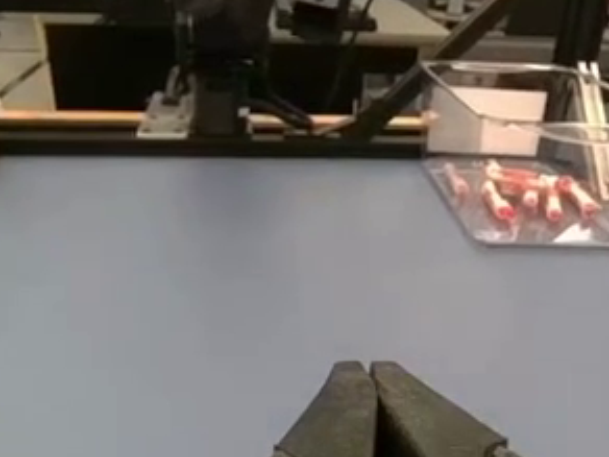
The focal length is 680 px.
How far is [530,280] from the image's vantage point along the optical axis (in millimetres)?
474

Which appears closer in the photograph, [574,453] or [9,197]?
[574,453]

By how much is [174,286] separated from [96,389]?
0.11 metres

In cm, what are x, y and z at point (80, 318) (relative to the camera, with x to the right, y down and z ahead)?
(-13.5, 5.5, 40.5)

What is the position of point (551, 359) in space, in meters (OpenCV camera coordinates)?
(0.142, 0.076, 0.382)

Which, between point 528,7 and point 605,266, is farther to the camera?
point 528,7

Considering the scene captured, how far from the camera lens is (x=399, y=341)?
39.5cm

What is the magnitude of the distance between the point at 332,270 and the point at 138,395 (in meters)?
0.18

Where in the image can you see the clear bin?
(545, 153)

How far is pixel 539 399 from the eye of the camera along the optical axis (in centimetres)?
34.8

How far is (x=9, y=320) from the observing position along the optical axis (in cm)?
39.9

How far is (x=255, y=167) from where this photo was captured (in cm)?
67.2

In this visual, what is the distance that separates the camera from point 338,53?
3.423 feet

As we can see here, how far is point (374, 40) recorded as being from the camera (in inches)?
41.89

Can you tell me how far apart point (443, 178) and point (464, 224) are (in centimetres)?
7.8

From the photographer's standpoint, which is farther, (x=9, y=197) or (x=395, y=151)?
(x=395, y=151)

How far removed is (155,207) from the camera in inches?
22.50

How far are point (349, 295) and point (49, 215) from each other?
0.26 metres
